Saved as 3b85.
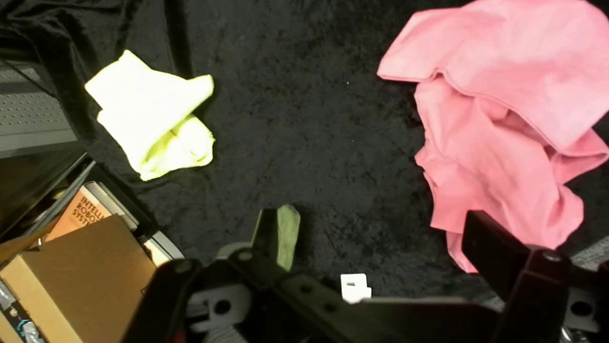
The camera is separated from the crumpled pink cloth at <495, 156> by 330 millimeters.
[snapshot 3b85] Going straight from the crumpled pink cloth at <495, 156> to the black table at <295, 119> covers 219 millimeters.
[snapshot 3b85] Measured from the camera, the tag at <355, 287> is 434 millimeters away.
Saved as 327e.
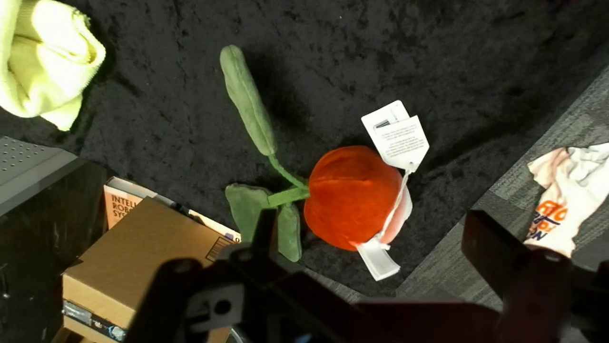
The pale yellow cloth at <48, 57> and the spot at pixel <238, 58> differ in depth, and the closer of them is the spot at pixel <238, 58>.
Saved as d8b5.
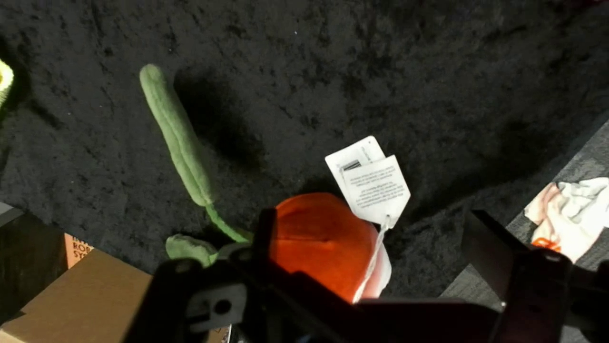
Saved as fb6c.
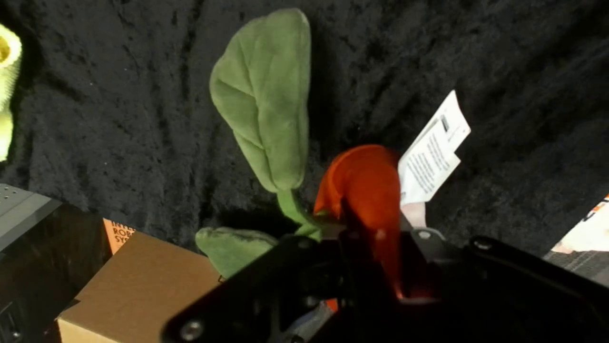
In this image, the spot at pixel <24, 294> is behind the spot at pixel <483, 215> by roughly 1021 millimeters.
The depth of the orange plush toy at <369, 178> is 146 millimeters.
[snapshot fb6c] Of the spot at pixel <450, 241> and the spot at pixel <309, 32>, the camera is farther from the spot at pixel <450, 241>.
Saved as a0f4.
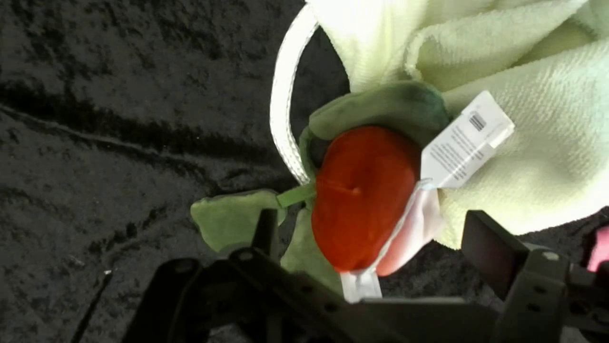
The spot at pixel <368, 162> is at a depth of 176 millimeters.
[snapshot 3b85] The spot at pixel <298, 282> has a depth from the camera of 94 millimeters.
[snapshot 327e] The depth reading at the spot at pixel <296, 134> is 301 millimeters.
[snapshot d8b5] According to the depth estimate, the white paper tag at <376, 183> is 205 millimeters from the camera.
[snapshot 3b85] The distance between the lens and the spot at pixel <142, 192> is 502 millimeters.
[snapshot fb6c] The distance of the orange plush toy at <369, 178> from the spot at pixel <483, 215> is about 102 millimeters.
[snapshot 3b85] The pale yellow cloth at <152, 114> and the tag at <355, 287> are 325 millimeters apart.
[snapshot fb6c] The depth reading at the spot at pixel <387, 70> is 174 millimeters.
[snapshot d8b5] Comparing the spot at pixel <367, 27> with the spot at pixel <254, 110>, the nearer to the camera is the spot at pixel <367, 27>.
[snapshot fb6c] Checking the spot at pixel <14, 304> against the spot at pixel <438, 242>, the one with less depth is the spot at pixel <438, 242>.
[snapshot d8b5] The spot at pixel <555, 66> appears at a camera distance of 175 millimeters.
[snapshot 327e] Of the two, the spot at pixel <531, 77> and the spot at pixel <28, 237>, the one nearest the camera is the spot at pixel <531, 77>.
